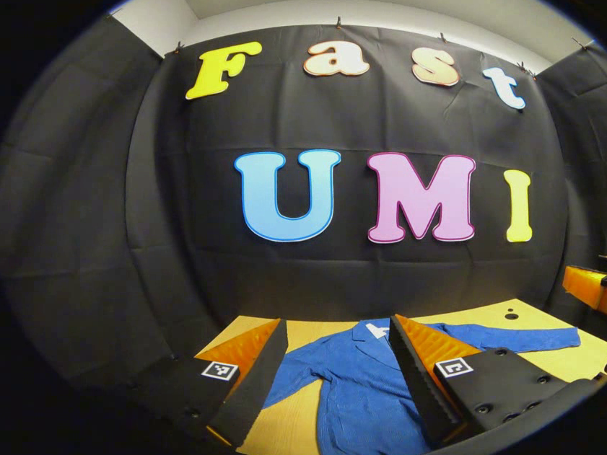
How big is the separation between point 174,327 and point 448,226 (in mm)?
1005

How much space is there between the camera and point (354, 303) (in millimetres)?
664

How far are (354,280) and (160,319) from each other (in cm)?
69.6

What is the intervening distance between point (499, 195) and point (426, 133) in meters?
0.337

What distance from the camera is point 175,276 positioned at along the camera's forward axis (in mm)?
712

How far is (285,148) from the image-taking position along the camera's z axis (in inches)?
24.96

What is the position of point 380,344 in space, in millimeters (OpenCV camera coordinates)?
(196, 362, 523)

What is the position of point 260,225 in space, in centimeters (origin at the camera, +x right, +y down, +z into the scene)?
(-12.4, -0.7, 65.8)

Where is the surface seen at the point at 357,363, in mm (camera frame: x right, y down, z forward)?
(113, 362, 439)

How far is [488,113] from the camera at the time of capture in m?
0.518

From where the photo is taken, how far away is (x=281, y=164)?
2.091ft

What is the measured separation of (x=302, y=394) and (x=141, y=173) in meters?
0.849

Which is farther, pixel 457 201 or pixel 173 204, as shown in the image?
pixel 173 204

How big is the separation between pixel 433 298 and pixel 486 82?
97.5cm

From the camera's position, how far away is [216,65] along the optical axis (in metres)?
0.628

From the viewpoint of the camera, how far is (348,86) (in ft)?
1.952

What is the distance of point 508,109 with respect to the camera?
49.7cm

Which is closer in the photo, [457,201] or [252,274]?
[457,201]

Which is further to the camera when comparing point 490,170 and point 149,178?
point 149,178

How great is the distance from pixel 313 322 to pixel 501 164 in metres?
0.880

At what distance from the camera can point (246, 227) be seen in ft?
2.198
